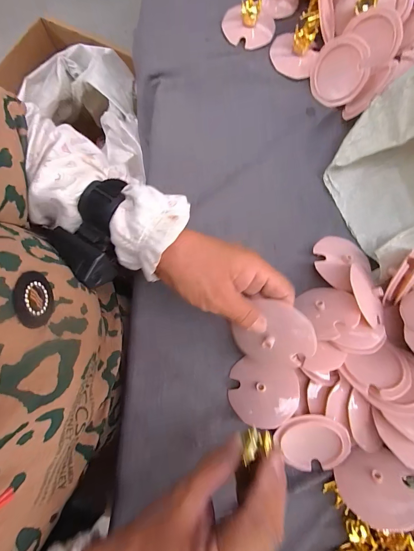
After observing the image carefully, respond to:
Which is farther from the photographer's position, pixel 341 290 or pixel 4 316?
pixel 341 290

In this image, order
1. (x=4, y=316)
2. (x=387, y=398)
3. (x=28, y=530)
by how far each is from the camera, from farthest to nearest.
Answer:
1. (x=387, y=398)
2. (x=28, y=530)
3. (x=4, y=316)

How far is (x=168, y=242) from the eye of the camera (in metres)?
0.221

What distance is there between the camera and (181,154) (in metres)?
0.394

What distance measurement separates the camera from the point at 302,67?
40.6 centimetres

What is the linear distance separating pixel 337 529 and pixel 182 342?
0.267 m

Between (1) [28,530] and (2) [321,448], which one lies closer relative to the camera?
(1) [28,530]

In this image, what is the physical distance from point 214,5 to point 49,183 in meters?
0.601

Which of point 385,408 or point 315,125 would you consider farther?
point 315,125

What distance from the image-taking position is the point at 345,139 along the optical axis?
0.373 metres

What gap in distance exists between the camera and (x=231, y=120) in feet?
1.271

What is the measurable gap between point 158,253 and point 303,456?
283 millimetres

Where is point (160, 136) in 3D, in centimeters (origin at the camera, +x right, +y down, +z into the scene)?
(-6.6, -19.8, 39.7)

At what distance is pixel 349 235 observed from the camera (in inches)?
14.60

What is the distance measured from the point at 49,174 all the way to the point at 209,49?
1.069 feet

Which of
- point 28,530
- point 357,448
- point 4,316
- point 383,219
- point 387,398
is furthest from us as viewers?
point 383,219

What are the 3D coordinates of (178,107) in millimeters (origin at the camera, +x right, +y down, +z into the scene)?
(-41, -240, 397)

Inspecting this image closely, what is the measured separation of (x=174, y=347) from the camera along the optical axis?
337 mm

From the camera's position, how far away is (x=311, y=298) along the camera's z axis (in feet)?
1.102

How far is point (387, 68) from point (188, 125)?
26.4 cm

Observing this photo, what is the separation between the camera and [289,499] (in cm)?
30.9

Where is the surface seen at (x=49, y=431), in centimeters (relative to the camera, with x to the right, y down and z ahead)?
(-12.1, 11.9, 21.3)

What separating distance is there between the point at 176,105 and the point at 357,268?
33.1 cm
